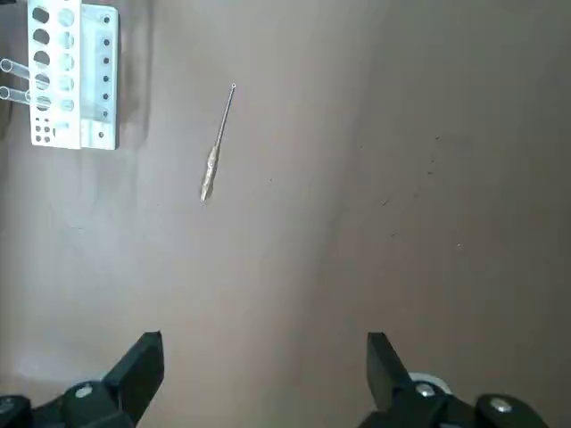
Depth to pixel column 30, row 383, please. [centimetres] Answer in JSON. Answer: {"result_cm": 65.7}
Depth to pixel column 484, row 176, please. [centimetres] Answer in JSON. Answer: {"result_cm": 56.1}
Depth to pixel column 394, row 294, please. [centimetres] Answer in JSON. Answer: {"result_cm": 60.0}
